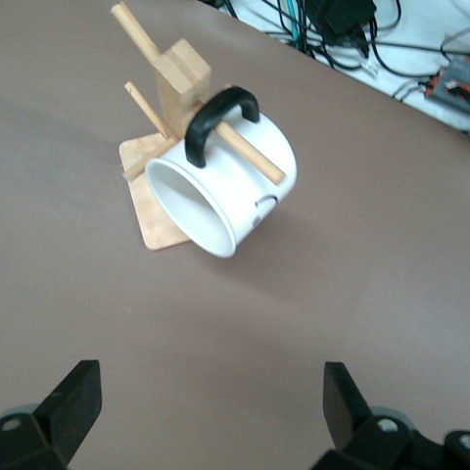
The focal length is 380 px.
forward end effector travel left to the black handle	0.086 m
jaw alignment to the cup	left 0.008 m; up 0.087 m
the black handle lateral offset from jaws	left 0.007 m
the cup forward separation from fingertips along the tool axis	0.101 m
